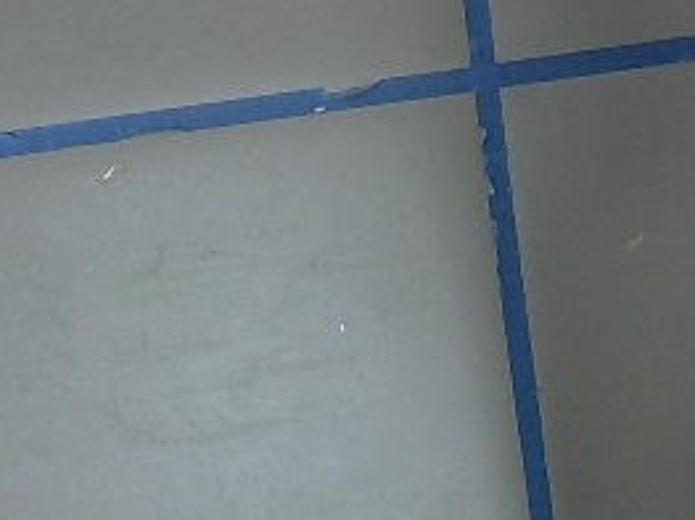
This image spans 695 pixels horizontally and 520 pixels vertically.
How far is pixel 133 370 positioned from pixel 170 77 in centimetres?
12.0

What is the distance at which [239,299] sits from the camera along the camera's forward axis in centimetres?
50.8

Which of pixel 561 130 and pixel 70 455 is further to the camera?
pixel 70 455

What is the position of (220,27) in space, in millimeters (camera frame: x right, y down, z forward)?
(-49, -91, 496)

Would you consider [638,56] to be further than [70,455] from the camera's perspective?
No

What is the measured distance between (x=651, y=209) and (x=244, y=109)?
0.548 ft

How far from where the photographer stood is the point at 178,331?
1.678 feet

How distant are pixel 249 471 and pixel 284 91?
0.513 ft

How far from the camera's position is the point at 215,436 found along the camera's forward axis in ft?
1.69

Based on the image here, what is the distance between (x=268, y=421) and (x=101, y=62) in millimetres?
158

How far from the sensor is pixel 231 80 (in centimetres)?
49.8

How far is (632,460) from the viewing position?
50.1cm

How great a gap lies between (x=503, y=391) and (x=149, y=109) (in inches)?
7.14

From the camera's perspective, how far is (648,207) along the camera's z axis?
48.8 centimetres

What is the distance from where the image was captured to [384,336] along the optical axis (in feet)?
1.65

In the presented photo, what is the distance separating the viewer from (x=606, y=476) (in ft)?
1.65

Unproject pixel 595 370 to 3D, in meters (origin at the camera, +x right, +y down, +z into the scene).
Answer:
(0.102, 0.045, 0.498)

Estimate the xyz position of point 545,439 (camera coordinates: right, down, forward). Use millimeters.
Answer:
(82, 74, 503)

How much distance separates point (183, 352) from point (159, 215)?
5.7cm

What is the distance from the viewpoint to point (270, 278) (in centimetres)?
50.6
